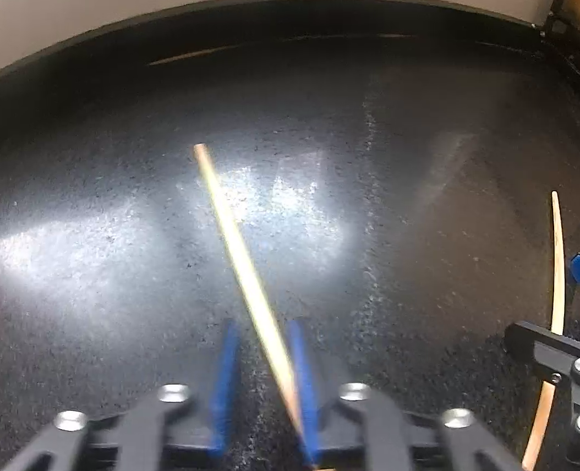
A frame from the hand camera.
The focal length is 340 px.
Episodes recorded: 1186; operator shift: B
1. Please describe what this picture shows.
The picture shows a shiny, dark, speckled surface on which two thin, pale sticks can be seen, with parts of black mechanical grippers with blue details at the lower and right edges.
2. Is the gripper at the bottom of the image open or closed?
Slightly open
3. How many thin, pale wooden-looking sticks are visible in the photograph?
There are two such sticks visible.
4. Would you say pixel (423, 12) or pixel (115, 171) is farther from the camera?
pixel (423, 12)
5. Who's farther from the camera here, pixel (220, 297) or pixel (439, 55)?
pixel (439, 55)
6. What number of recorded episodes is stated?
1186 episodes
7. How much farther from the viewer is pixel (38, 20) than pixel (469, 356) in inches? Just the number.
1.5
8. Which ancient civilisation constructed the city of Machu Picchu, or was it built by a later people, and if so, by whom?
Machu Picchu was built by the Inca in the fifteenth century.
